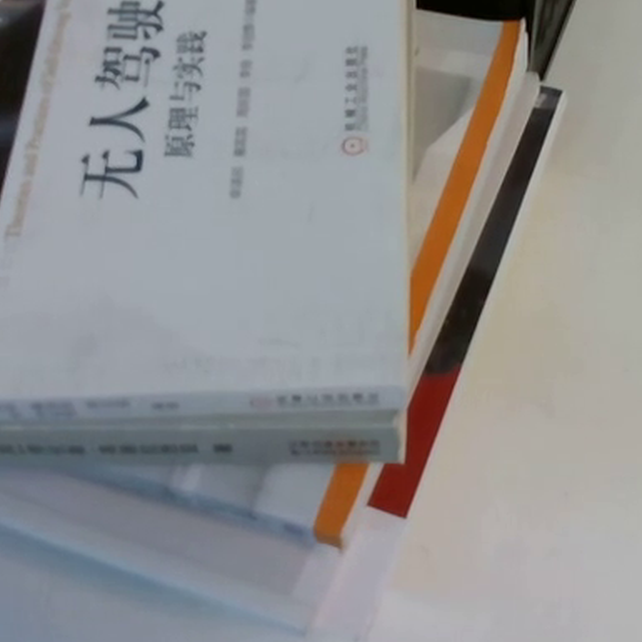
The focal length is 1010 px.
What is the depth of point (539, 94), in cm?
37.6
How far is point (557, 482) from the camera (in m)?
0.347
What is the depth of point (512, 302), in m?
0.385
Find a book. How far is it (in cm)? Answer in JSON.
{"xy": [189, 252], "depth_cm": 25.7}
